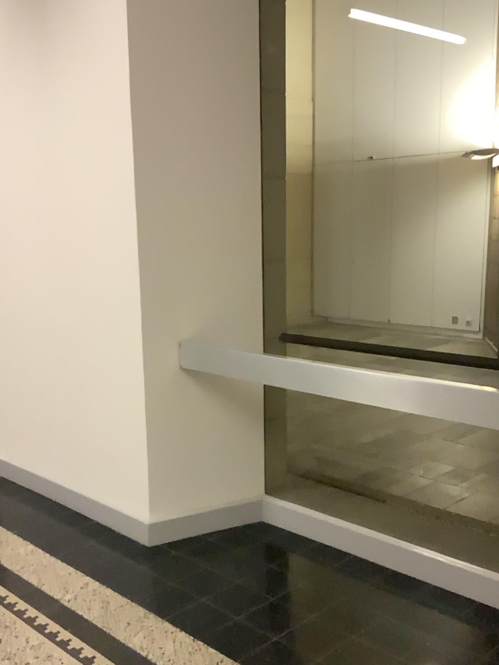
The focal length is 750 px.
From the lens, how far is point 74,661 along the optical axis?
2.56 m

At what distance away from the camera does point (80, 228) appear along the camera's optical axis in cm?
366

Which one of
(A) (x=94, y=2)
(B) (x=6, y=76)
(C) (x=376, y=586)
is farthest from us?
(B) (x=6, y=76)

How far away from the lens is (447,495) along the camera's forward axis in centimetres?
407

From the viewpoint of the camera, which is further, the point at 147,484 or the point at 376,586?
the point at 147,484

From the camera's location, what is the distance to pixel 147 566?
326 cm

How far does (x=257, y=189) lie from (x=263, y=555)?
169 centimetres

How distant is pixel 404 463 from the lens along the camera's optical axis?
4590mm

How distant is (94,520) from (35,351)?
1.01 metres

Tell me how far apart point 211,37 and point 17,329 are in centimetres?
191

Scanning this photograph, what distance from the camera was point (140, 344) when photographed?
134 inches

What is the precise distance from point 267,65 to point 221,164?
495 mm

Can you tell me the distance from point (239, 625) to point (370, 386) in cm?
102

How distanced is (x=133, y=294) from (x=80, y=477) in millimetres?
1143

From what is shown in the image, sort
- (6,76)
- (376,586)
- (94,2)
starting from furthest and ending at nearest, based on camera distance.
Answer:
(6,76), (94,2), (376,586)

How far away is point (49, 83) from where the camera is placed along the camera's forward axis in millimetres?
3688

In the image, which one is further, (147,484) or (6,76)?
(6,76)

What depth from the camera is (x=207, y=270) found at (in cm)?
353

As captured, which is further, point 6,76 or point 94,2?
point 6,76

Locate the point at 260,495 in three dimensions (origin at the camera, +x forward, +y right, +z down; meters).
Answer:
(3.83, 0.06, 0.84)

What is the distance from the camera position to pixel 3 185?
415cm

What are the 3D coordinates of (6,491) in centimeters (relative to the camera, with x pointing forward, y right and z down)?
(428, -140, 92)

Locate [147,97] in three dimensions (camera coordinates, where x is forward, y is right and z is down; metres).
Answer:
(3.27, -0.44, -1.01)
